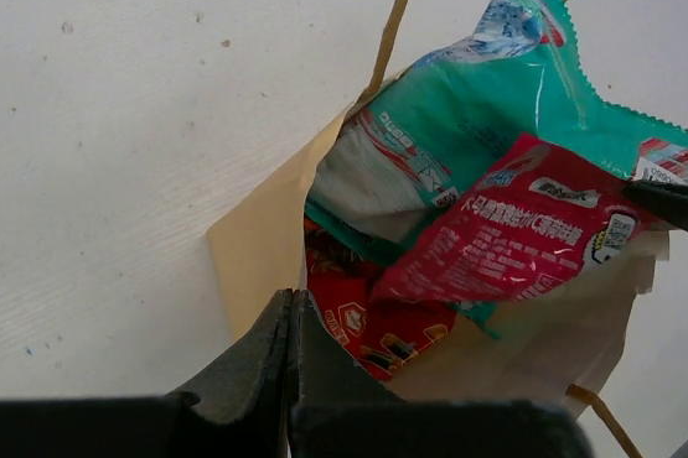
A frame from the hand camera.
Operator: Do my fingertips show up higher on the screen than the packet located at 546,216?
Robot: No.
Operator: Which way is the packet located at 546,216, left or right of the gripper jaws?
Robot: Right.
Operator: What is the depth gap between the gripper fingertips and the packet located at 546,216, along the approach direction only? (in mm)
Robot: ~26 mm.
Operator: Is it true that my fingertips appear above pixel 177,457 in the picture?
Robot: Yes.
